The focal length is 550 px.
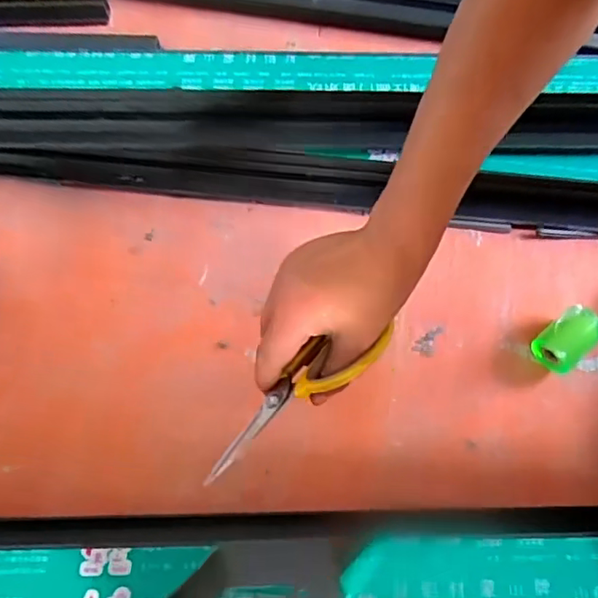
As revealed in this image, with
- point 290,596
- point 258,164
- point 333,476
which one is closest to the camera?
point 290,596

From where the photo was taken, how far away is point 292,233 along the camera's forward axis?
61.9cm

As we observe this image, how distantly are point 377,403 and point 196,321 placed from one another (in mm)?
203

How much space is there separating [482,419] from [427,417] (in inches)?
2.03

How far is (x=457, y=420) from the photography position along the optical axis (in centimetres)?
50.4

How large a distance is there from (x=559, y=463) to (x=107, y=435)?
1.370 ft

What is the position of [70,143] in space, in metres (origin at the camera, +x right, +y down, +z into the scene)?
(-0.233, -0.157, 0.613)

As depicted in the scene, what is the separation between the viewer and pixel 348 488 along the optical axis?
49.3cm

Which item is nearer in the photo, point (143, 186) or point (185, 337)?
point (185, 337)

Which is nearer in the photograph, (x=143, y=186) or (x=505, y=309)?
(x=505, y=309)

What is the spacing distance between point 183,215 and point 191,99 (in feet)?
0.411

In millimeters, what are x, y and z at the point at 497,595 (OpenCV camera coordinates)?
(129, 193, 335)

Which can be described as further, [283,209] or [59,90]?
[283,209]

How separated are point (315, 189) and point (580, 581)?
464mm

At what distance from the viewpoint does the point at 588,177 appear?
1.835ft

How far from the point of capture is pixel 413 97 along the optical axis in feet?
1.764

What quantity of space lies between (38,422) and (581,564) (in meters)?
0.470

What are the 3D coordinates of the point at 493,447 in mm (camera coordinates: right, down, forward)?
(180, 138, 490)

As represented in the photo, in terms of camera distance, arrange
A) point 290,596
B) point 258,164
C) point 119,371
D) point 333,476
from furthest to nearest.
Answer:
point 258,164 → point 119,371 → point 333,476 → point 290,596

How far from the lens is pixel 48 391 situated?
1.776 ft

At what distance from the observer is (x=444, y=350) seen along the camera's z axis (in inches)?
21.43

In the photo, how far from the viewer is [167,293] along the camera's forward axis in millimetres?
594

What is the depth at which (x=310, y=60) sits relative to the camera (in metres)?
0.544
